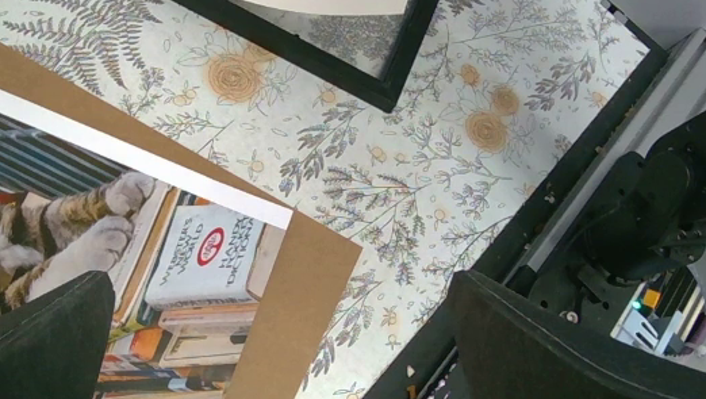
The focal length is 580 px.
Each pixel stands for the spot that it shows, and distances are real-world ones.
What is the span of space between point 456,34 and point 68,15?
33.4 centimetres

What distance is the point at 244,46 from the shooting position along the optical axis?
18.23 inches

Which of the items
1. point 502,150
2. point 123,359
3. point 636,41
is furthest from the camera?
point 636,41

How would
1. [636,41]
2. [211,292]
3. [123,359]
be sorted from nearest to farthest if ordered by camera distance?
[123,359] → [211,292] → [636,41]

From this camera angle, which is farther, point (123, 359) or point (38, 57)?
point (38, 57)

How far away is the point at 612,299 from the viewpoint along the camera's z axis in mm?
480

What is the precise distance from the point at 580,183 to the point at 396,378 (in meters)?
0.25

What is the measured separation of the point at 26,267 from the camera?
34.7 centimetres

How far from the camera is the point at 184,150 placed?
16.25 inches

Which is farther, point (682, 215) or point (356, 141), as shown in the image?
point (356, 141)

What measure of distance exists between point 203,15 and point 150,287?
0.739 feet

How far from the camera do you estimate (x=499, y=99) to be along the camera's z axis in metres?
0.53

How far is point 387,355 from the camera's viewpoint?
411mm

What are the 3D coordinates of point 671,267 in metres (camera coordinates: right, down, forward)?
(0.233, 0.050, 0.451)

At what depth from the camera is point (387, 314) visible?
1.383 ft

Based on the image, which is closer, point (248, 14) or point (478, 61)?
point (248, 14)

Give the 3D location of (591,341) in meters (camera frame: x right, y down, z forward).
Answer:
(0.039, 0.023, 0.099)

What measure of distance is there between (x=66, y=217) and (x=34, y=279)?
1.78 inches

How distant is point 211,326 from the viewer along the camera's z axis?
14.73 inches

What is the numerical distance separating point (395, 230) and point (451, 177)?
0.07 metres

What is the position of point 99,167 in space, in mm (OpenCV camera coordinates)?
(-176, -23, 386)

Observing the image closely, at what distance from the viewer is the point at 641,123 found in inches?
22.89

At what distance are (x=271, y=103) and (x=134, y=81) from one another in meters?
0.10
